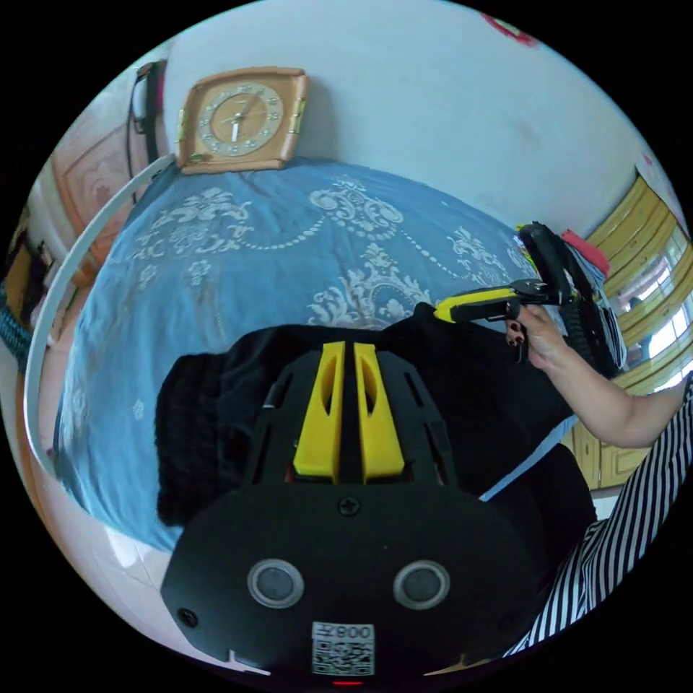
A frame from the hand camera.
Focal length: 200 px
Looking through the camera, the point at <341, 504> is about 4.8cm away.
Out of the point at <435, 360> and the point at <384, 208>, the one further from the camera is the point at <384, 208>.
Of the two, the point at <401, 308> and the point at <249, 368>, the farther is the point at <401, 308>.
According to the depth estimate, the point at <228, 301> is 32.4cm from the camera.
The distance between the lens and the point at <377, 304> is 40.1cm.
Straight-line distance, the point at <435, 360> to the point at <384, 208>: 53.1cm.
